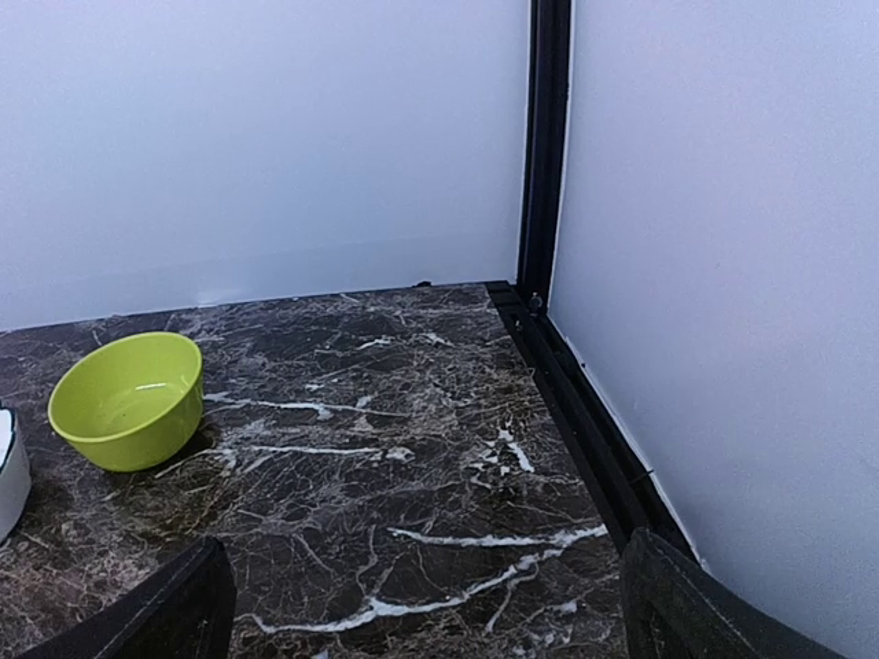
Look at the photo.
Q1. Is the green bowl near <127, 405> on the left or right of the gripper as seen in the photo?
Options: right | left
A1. left

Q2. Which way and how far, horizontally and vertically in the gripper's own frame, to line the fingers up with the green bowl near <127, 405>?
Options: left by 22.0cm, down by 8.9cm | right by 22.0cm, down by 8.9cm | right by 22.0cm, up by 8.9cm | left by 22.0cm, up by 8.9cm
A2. left by 22.0cm, down by 8.9cm

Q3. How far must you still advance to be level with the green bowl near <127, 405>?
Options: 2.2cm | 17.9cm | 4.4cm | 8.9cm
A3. 17.9cm

